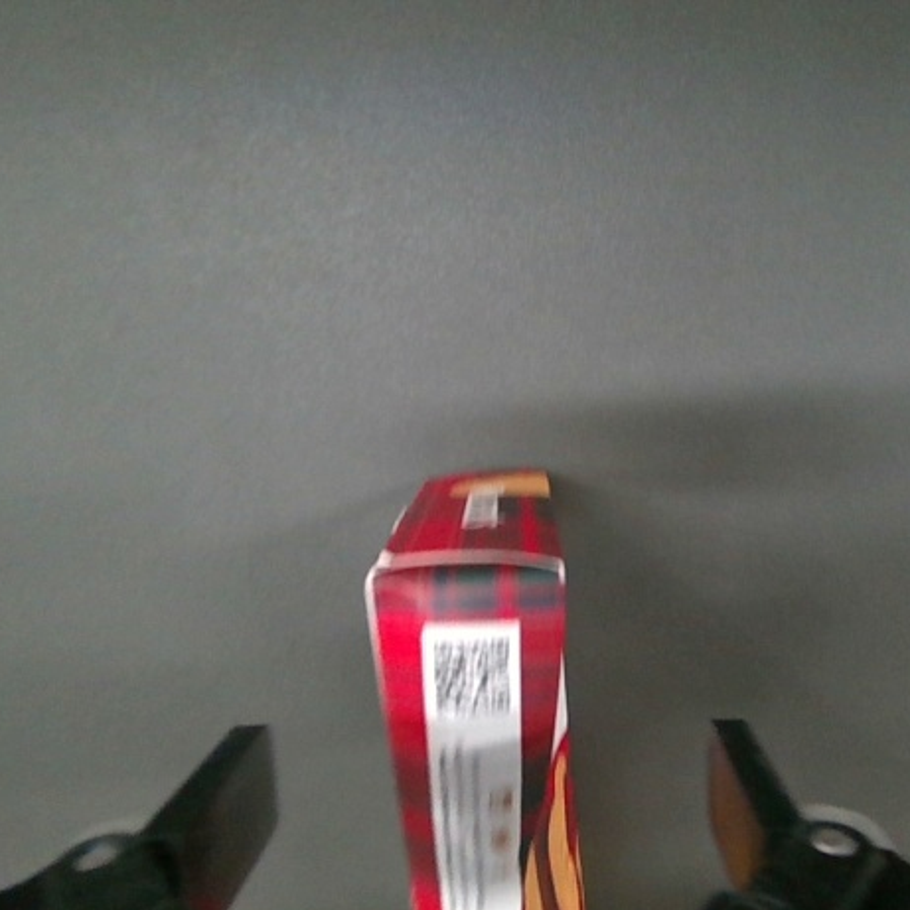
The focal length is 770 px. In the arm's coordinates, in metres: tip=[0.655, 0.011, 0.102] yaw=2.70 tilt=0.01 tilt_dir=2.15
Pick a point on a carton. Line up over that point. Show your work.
Carton: pixel (478, 693)
Where the gripper would land: (485, 729)
Gap right in the image ≈ -0.001 m
Gap up in the image ≈ 0.013 m
Image right, in the arm's axes = (cos(yaw), sin(yaw)) = (cos(2.70), sin(2.70)) = (-0.904, 0.427)
Image up, in the arm's axes = (-sin(yaw), cos(yaw)) = (-0.427, -0.904)
Move = gap right × image right + gap up × image up = -0.001 × (-0.904, 0.427) + 0.013 × (-0.427, -0.904) = (-0.005, -0.012) m
Target = tip + move = (0.655, 0.011) + (-0.005, -0.012) = (0.650, -0.001) m
Length of the move = √((-0.005)² + (-0.012)²) = 0.013 m
Lined up already (within 0.02 m)? 0.013 < 0.02, so yes
